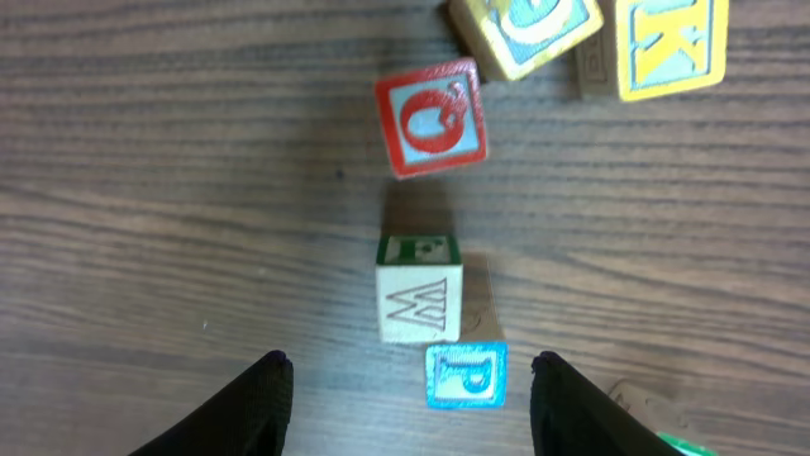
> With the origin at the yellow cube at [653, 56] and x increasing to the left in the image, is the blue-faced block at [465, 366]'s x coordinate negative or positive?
positive
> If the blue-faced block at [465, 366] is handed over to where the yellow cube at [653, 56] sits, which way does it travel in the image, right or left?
right
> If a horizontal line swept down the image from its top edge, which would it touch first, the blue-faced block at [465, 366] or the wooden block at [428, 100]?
the wooden block
